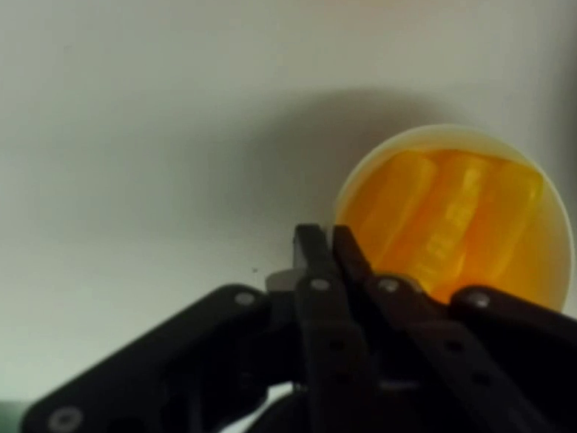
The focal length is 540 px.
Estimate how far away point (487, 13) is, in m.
0.189
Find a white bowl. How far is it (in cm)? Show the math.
Pixel: (447, 136)
Endpoints: (336, 205), (569, 222)
Size in pixels = √((569 − 336)² + (222 − 205)²) = 234 px
Actual size ≈ 7.2 cm
Distance from the camera = focal length × actual size / size in pixels = 540 × 7.2 / 234 = 16.6 cm
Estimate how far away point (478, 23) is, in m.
0.190
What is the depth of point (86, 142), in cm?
20.1
